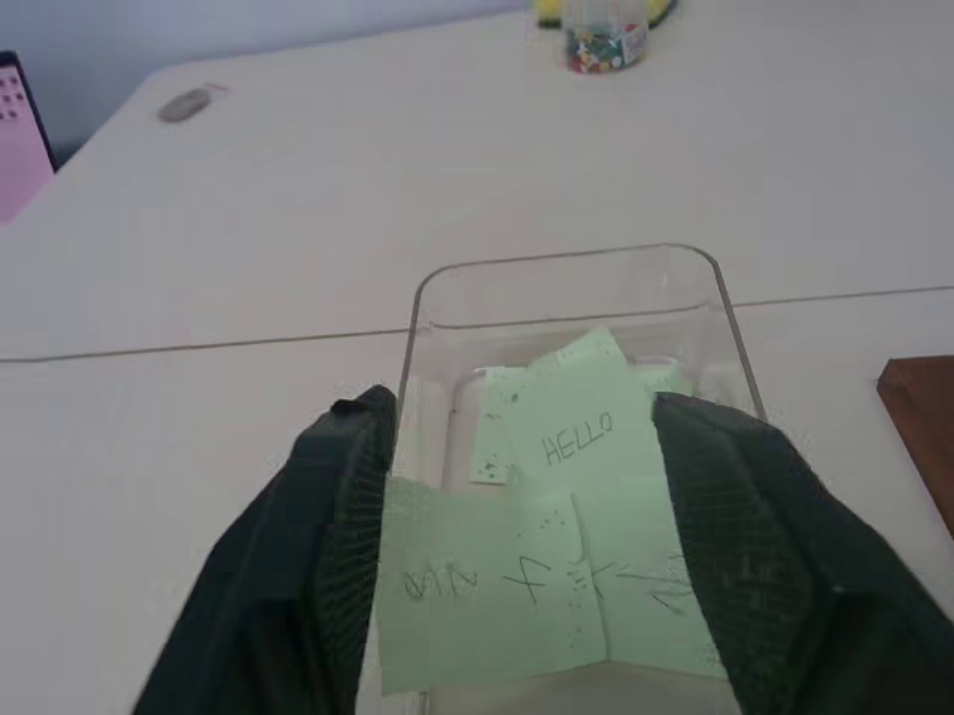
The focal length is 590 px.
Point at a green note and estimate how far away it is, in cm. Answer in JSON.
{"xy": [485, 589], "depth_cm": 17.0}
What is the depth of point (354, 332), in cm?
27.7
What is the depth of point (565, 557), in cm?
17.4
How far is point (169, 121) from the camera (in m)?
0.499
